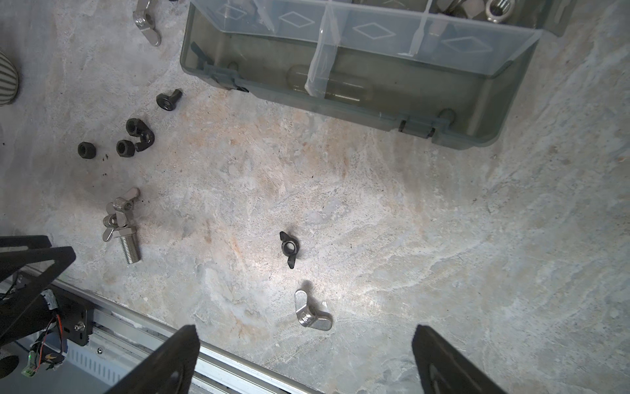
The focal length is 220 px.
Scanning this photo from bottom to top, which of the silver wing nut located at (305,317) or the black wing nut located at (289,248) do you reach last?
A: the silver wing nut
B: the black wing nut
B
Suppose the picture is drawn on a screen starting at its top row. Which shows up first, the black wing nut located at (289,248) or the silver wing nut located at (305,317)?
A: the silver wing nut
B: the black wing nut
B
